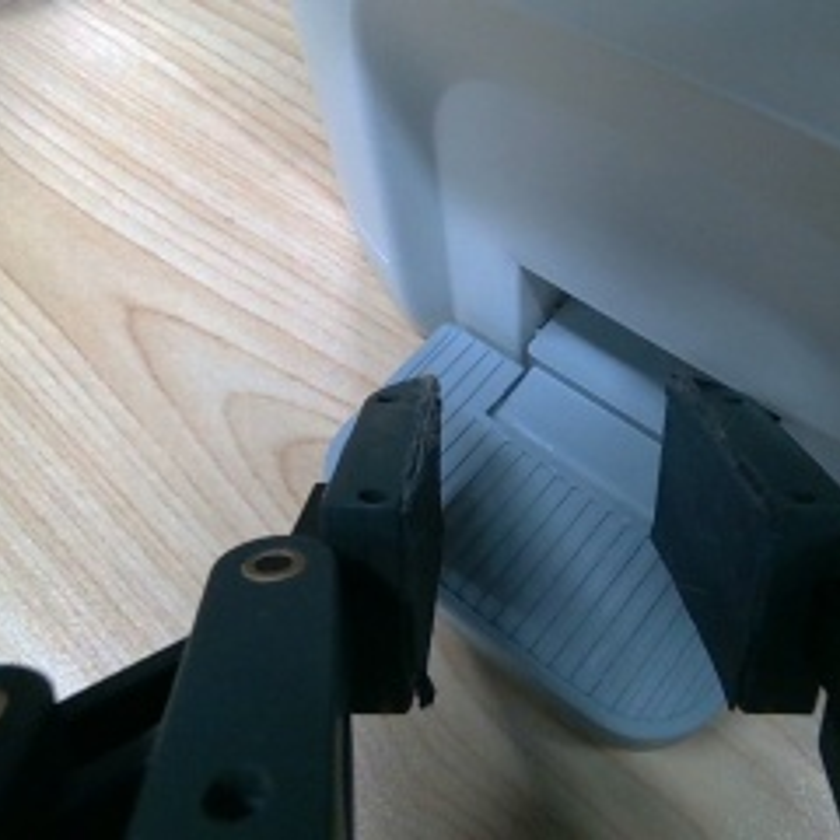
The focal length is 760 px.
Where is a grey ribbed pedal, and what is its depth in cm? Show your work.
Pixel: (558, 593)
Endpoints: (462, 620), (608, 495)
Size in the image = √((608 - 462)² + (620 - 495)²) = 192 px
Physical size ≈ 2.5 cm
Depth = focal length × physical size / size in the image = 760 × 2.5 / 192 = 9.9 cm
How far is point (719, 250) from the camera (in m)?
0.076
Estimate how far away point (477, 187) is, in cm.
9.7
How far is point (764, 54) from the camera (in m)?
0.056
